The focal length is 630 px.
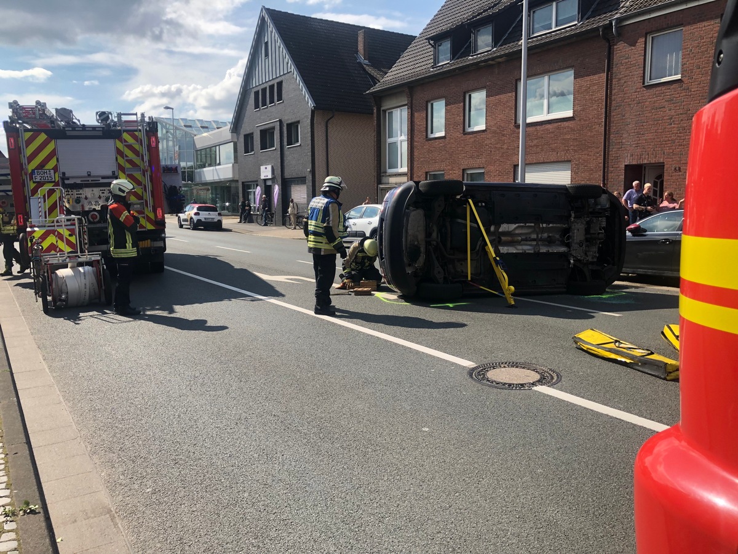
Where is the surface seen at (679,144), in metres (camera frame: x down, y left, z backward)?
(-3.48, -8.17, -16.45)

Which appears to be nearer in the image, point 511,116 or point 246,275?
point 246,275

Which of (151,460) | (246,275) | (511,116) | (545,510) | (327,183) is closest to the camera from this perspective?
(545,510)

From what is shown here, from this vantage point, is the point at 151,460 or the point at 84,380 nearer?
the point at 151,460

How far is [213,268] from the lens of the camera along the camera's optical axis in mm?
14578

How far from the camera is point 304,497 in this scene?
11.6ft

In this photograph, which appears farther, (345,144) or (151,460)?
(345,144)

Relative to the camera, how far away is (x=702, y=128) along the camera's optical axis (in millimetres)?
1667

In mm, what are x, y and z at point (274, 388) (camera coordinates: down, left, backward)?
(974, 824, -5461)

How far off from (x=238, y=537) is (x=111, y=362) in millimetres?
3879

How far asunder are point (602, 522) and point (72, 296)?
832 centimetres

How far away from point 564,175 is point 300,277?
36.5ft

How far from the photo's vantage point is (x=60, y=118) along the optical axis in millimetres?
13523

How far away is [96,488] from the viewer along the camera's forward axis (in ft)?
12.2

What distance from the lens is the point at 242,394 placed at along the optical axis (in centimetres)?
532

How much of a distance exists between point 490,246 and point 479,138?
15.2 m

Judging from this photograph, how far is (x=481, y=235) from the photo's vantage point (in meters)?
9.34

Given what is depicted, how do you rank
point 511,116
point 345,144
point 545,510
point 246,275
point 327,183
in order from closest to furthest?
point 545,510, point 327,183, point 246,275, point 511,116, point 345,144

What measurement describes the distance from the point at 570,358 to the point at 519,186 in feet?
13.0

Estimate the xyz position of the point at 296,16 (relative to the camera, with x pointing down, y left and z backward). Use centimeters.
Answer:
(-1527, 425, -3678)

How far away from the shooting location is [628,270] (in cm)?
1184

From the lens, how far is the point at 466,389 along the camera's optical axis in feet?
17.5

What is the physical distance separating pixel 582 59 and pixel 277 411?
705 inches
